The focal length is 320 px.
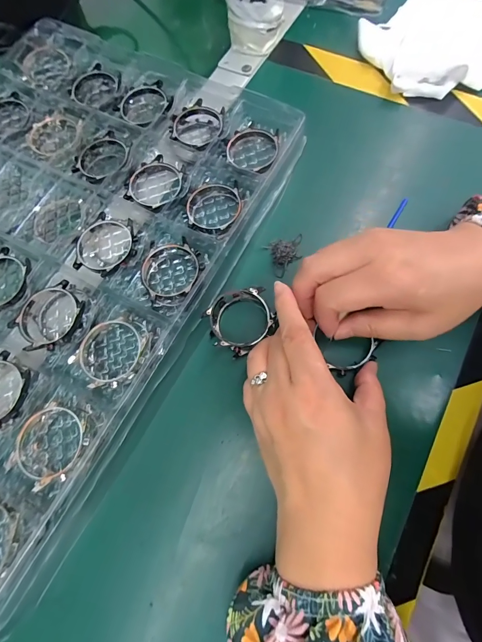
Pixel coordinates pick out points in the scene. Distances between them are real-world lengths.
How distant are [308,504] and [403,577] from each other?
0.096 metres

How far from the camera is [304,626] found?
0.483 feet

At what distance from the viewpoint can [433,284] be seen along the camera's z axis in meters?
0.183

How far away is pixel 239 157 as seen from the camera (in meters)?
0.293

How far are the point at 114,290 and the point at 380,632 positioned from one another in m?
0.257

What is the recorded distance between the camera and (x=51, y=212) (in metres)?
0.280

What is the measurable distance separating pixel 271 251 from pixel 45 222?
199mm

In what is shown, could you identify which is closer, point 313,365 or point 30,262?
point 313,365

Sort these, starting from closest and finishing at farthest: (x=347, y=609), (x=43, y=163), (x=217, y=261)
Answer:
(x=347, y=609) < (x=217, y=261) < (x=43, y=163)

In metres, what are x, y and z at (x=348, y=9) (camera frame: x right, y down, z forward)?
(0.124, -0.362, 0.366)

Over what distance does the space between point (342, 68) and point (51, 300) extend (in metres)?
0.367

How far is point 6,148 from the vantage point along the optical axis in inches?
12.13

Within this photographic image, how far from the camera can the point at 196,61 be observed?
1.567 ft

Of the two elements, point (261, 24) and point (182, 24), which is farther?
point (182, 24)

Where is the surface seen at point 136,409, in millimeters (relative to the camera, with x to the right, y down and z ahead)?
(-76, 64, 230)

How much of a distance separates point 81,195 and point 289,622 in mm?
333

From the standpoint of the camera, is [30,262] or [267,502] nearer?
[267,502]

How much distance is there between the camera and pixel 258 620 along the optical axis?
16.0cm

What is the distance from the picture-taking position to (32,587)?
19.2 cm

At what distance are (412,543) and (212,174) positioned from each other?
31.7 centimetres

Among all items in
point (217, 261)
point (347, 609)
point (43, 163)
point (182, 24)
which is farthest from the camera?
point (182, 24)

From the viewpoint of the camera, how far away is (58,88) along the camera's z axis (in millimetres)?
322

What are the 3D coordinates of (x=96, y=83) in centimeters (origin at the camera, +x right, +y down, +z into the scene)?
(-14.8, -24.3, 32.3)
